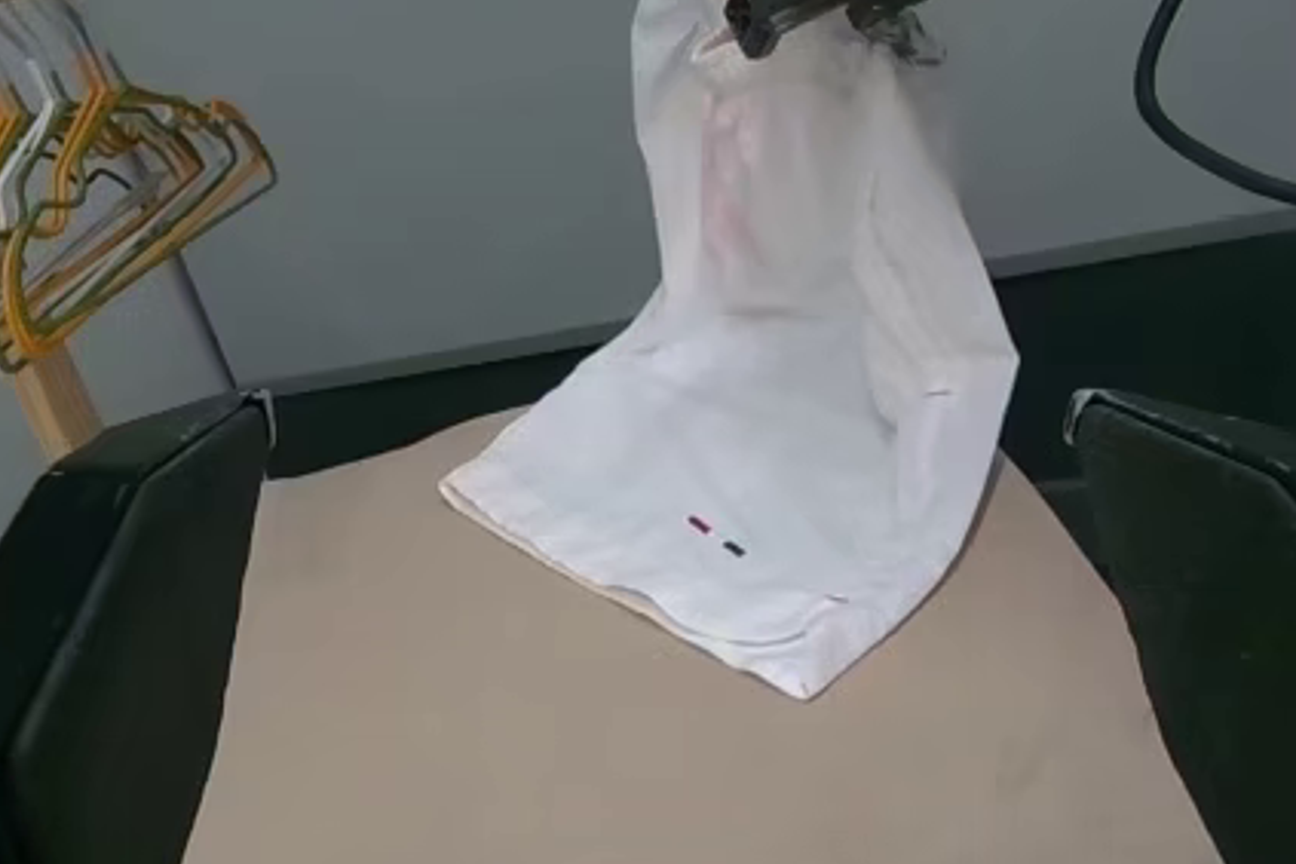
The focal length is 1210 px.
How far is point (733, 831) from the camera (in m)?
0.345
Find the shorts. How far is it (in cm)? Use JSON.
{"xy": [798, 396], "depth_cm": 57.1}
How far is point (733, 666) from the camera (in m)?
0.414
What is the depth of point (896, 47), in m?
0.494
